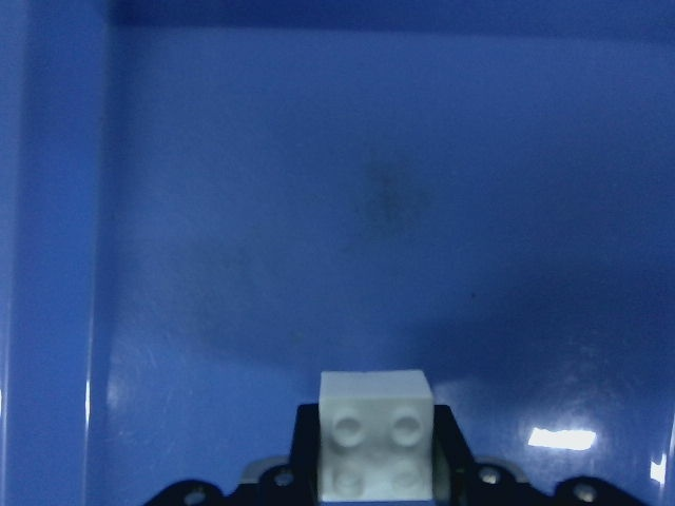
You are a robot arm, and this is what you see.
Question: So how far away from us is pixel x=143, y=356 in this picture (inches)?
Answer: Around 7.8 in

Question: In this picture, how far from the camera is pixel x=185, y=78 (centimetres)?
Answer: Around 19.2 cm

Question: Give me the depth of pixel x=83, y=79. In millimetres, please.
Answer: Around 182 mm

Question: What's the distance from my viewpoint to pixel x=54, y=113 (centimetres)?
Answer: Around 17.3 cm

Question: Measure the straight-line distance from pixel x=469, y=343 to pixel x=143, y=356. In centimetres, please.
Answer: Around 12.9 cm

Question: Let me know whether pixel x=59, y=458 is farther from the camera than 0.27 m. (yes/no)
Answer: No

